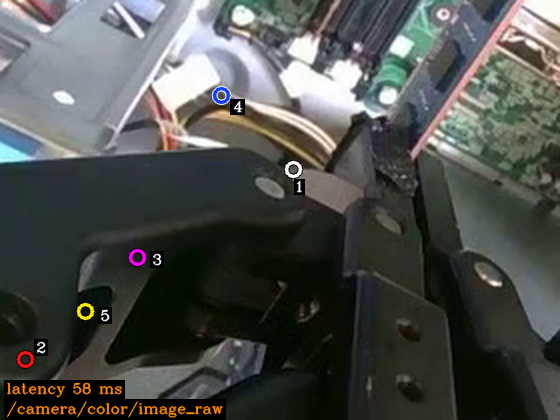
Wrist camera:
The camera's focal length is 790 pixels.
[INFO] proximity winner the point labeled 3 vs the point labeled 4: point labeled 3
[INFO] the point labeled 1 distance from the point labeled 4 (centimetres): 5
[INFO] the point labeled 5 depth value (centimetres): 9
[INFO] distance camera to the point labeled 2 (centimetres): 7
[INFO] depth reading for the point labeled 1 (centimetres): 38
